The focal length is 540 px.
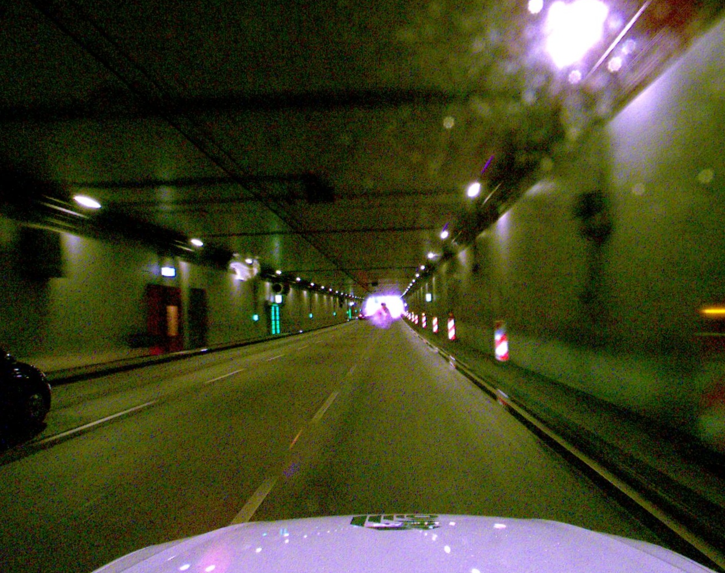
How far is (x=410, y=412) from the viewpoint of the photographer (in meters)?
8.37

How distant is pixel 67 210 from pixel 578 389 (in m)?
14.4

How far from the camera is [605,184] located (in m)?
7.82

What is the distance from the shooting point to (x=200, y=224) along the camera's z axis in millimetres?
21228

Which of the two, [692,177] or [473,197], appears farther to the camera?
[473,197]

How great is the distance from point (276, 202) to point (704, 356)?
14317mm

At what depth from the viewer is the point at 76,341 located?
52.8 ft

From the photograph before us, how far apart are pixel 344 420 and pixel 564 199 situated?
5685 millimetres

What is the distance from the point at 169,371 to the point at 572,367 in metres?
10.7

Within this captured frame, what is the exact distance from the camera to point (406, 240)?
2648 centimetres

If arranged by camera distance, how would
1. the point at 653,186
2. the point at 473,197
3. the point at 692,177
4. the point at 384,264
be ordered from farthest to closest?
the point at 384,264, the point at 473,197, the point at 653,186, the point at 692,177

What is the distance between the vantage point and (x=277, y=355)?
2054 cm

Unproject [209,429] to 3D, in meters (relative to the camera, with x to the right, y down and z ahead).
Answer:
(-2.06, 1.91, 7.30)

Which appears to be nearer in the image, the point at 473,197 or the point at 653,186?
the point at 653,186

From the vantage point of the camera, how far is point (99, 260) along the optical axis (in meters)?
17.5

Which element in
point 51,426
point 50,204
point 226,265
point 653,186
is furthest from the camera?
point 226,265

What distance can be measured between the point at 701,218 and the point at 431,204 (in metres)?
12.5

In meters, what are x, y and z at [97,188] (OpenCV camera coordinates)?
(-7.25, -2.63, 15.22)

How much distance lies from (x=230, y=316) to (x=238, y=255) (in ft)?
11.6

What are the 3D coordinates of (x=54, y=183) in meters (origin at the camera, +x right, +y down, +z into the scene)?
(-8.06, -2.63, 14.60)

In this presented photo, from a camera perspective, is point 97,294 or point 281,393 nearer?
point 281,393

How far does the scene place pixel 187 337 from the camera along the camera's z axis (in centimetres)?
2458

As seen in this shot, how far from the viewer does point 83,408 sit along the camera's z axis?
29.1ft
